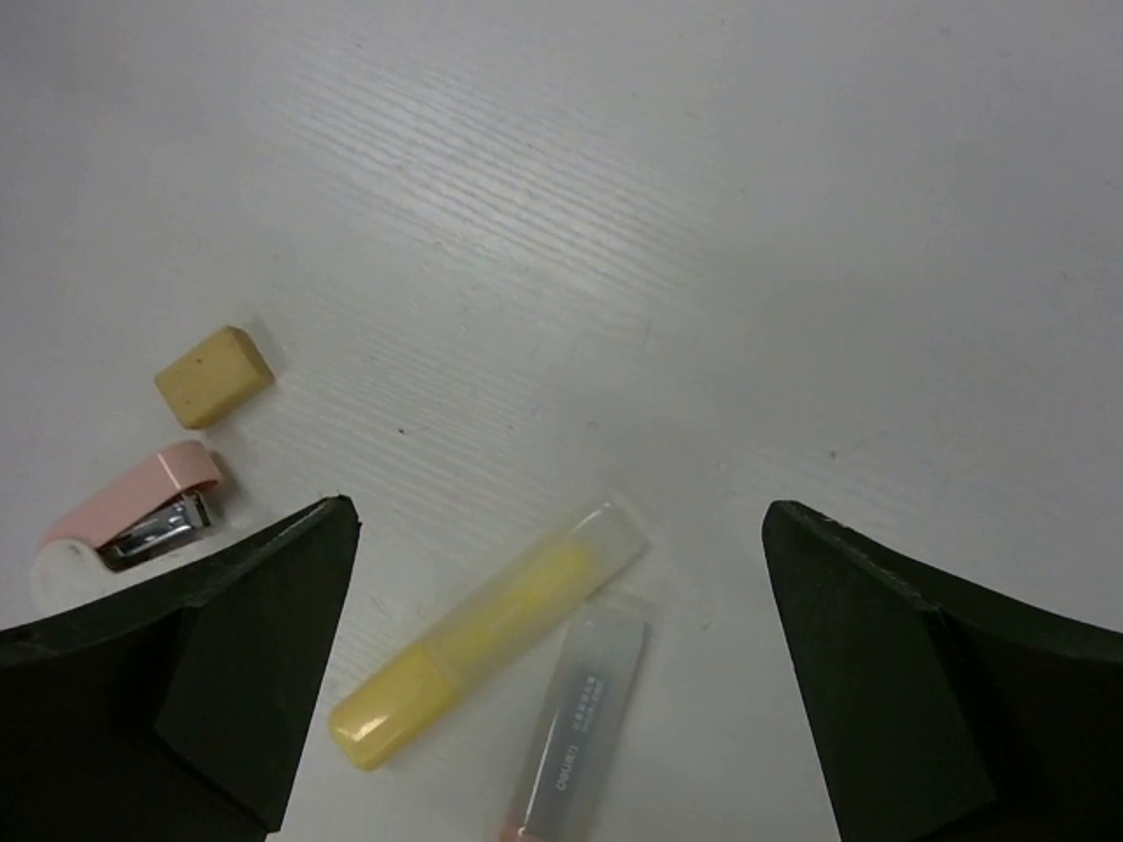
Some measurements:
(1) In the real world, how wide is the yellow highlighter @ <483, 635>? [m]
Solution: 0.025
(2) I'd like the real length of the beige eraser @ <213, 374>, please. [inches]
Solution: 1.4
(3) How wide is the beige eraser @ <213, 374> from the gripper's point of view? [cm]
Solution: 2.4
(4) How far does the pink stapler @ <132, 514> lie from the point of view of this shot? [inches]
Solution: 8.6
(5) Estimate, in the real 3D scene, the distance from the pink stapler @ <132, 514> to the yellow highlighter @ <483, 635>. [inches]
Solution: 4.7
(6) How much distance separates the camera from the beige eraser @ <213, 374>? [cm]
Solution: 22.9
